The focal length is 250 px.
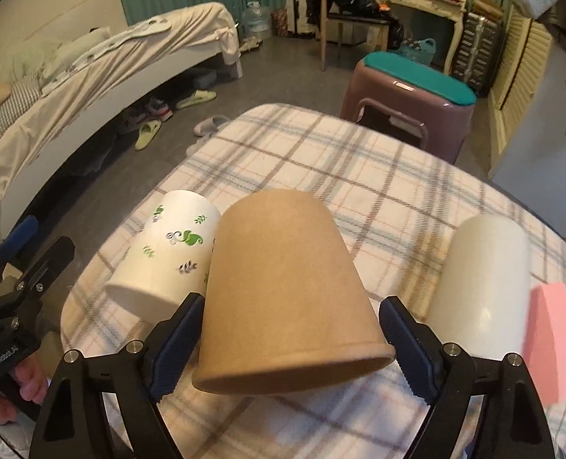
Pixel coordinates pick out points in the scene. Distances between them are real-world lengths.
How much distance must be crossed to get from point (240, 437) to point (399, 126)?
633mm

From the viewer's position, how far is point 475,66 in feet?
3.79

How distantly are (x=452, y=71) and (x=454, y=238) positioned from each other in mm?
2148

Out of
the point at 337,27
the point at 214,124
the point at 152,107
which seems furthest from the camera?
the point at 337,27

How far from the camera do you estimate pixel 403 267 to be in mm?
172

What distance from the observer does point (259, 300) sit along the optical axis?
0.265ft

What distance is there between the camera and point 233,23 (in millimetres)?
1117

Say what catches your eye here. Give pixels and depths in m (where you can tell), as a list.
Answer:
- teal seat (420,78): 0.448 m
- brown paper cup (282,293): 0.082 m
- plain white cup (484,277): 0.100 m
- pink block (552,341)
- plaid table (375,169): 0.226 m

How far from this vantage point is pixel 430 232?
0.18m

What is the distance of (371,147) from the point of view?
0.797 ft

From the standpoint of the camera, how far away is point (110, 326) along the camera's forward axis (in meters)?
0.16

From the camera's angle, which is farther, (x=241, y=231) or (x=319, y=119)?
(x=319, y=119)

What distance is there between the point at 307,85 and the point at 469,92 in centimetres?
112.8

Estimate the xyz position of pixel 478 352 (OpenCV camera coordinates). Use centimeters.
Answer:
(8.9, 5.7, 7.7)

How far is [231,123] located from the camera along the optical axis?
28.7cm

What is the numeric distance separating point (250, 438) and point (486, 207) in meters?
0.29

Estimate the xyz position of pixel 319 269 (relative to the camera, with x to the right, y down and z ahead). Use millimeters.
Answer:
(13, 15, 91)

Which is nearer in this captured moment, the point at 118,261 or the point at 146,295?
the point at 146,295
